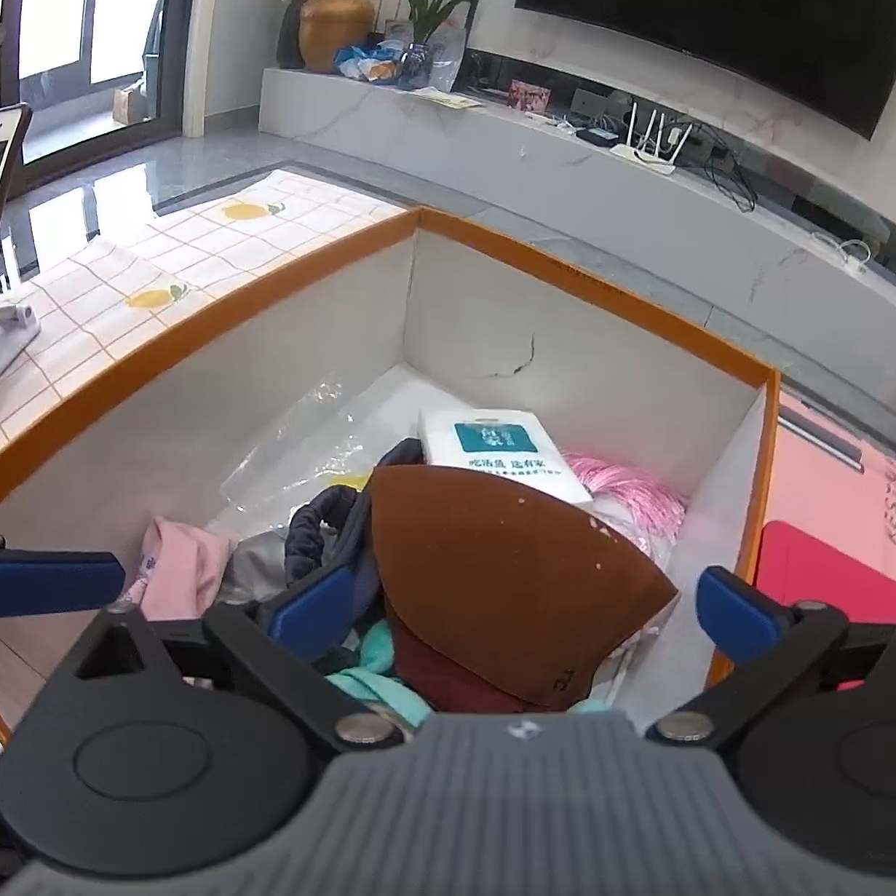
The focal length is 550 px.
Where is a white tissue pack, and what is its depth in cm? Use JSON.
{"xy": [499, 453], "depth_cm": 25.4}
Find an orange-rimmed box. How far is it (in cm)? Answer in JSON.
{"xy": [579, 282], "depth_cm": 26.4}
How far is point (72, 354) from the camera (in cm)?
27.3
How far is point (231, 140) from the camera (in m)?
1.739
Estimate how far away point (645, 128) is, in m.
1.481
